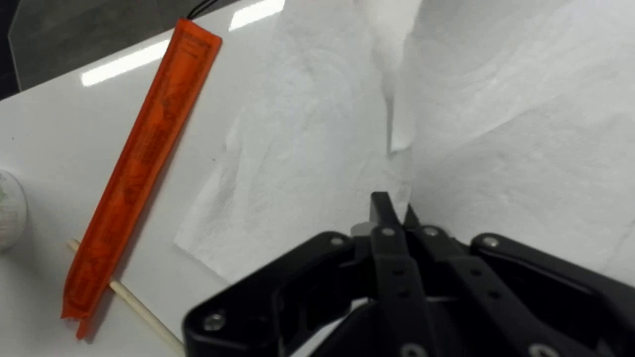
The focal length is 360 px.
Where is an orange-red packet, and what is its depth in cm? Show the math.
Pixel: (141, 163)
Opposite edges: (73, 320), (202, 27)
Size in pixels = √((202 - 73)² + (320 - 27)²) = 320 px
Real size ≈ 21.7 cm
Distance = focal length · real size / size in pixels = 360 · 21.7 / 320 = 24.4 cm
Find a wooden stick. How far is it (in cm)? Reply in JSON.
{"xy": [143, 310], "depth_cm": 23.9}
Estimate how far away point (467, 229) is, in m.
0.175
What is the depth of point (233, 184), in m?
0.214
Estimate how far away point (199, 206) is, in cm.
22.2
